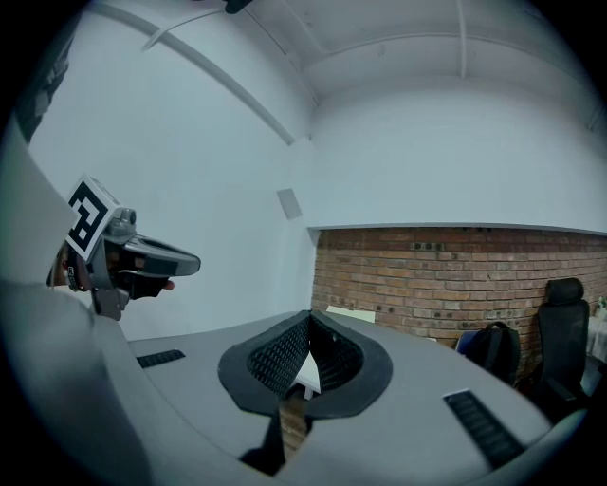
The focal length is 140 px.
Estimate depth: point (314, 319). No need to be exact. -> Maybe 4 inches.
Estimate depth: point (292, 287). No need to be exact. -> Maybe 37 inches.
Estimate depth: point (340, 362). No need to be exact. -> Maybe 3 inches.
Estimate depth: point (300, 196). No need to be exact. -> Maybe 39 inches.
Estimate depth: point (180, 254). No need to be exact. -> Maybe 6 inches.
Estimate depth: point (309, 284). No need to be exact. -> Maybe 43 inches.
